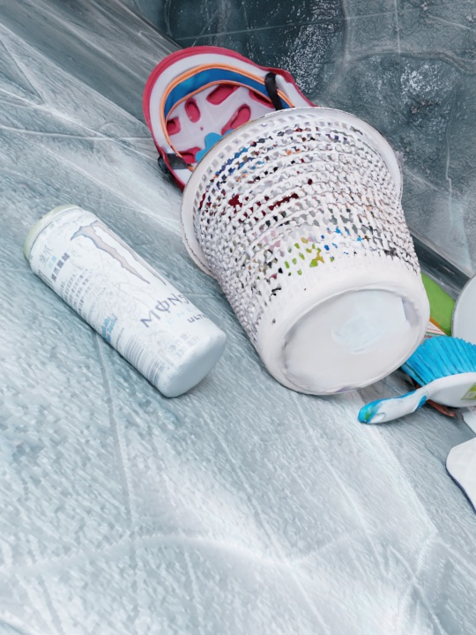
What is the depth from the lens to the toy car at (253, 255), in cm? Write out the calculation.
Opposite edges: (225, 269), (282, 269)
Actual size across the line of sight ≈ 6.6 cm
Size in pixels = 282 - 225 = 57 px
Focal length ≈ 810 px
Depth = focal length * actual size / size in pixels = 810 * 6.6 / 57 = 93.8 cm
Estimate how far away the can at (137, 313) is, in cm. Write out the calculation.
Opposite edges: (38, 220), (205, 376)
Actual size across the line of sight ≈ 15.7 cm
Size in pixels = sqrt((205 - 38)^2 + (376 - 220)^2) = 229 px
Depth = focal length * actual size / size in pixels = 810 * 15.7 / 229 = 55.5 cm
